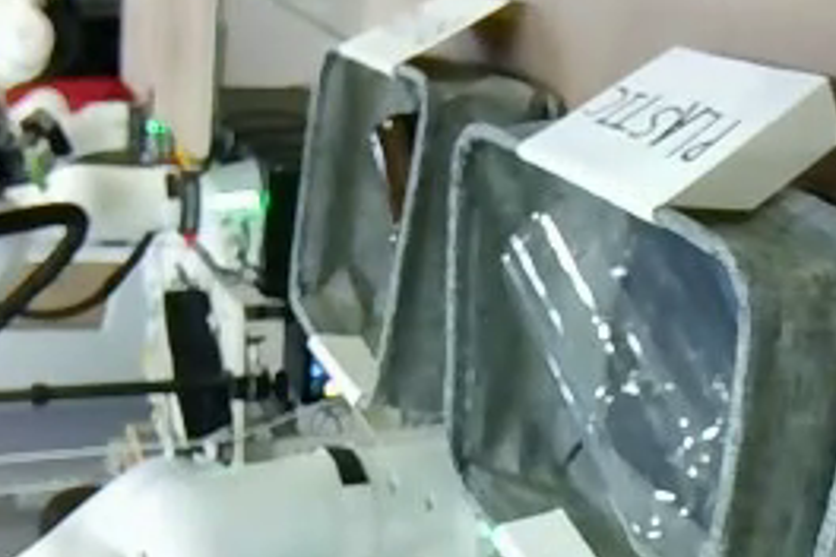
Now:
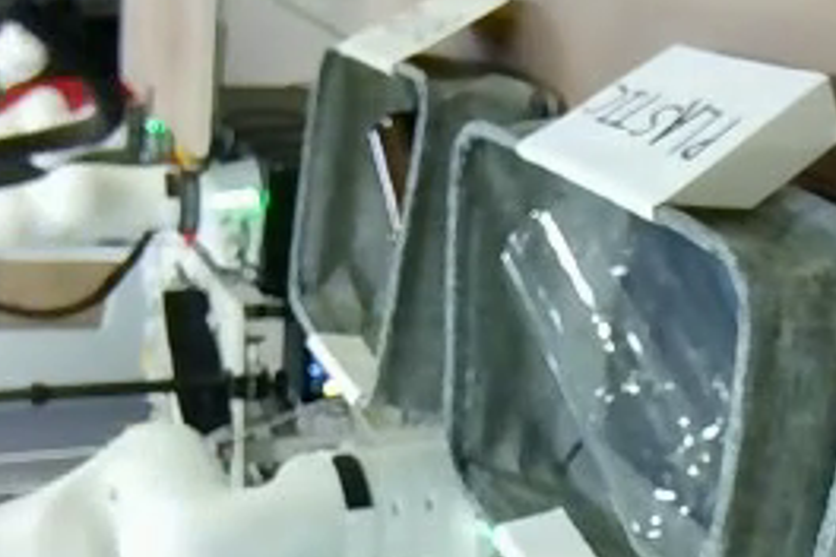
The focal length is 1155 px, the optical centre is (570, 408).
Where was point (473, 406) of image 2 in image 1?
[473, 407]
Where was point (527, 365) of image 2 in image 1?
[526, 366]
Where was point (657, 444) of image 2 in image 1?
[656, 445]
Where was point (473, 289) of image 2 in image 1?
[473, 291]
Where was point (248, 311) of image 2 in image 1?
[249, 312]
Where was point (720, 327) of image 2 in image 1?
[720, 328]
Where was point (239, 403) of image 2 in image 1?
[239, 404]
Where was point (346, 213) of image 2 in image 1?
[347, 215]
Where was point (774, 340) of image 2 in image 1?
[773, 341]
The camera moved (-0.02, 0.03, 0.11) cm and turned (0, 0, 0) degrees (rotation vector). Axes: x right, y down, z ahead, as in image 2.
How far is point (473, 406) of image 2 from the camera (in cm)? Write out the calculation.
Same point in image 1: (473, 407)
Lens distortion: small
With the camera's turn undone = (473, 407) rotated by (0, 0, 0) degrees = (473, 407)
Shift in y = 407 − 406 = 1 px, too small to triangulate
Depth by eye ≈ 62.6 cm
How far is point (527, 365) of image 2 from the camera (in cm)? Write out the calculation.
Same point in image 1: (526, 366)
Lens distortion: small
With the camera's turn undone = (526, 366) rotated by (0, 0, 0) degrees = (526, 366)
Shift in x = 526 − 527 = -1 px, too small to triangulate
Depth by eye ≈ 62.1 cm
